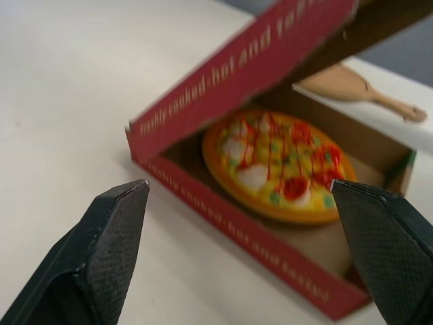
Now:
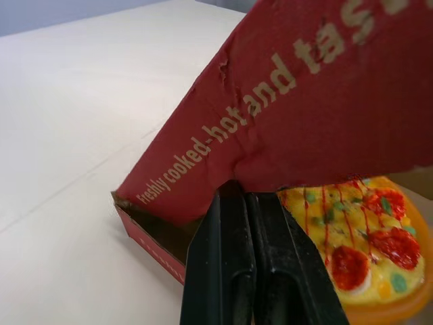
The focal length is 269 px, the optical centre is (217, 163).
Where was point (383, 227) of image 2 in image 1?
[323, 169]
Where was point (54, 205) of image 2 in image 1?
[71, 130]
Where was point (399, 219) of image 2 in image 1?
[335, 165]
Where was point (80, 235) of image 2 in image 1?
[92, 151]
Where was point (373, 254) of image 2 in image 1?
[313, 183]
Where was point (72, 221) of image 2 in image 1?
[86, 142]
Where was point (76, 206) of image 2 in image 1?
[89, 133]
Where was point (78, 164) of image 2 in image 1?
[91, 105]
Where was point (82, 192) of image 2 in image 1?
[93, 124]
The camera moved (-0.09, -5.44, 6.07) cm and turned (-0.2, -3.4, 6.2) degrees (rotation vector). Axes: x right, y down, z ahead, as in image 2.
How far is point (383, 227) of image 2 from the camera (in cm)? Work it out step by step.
Same point in image 1: (323, 169)
Lens distortion: small
Without the rotation = (323, 169) rotated by (0.2, 3.4, -6.2) degrees = (342, 156)
Disparity in y = 156 - 227 = -71 px
Pixels from centre = 156 - 163 = -7 px
Depth = (focal length · move down - pixels from centre · move ahead) / disparity = (269 · (-5.44) - (-7) · 6.07) / (-71) = (-1463.36 - (-42.49)) / (-71) = -1420.87 / (-71) = 20.0 cm
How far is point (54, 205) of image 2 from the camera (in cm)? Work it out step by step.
Same point in image 1: (71, 130)
Lens distortion: small
Without the rotation = (71, 130) rotated by (0.2, 3.4, -6.2) degrees = (88, 145)
Disparity in y = 145 - 205 = -60 px
Pixels from centre = 145 - 163 = -18 px
Depth = (focal length · move down - pixels from centre · move ahead) / disparity = (269 · (-5.44) - (-18) · 6.07) / (-60) = (-1463.36 - (-109.26)) / (-60) = -1354.1 / (-60) = 22.6 cm
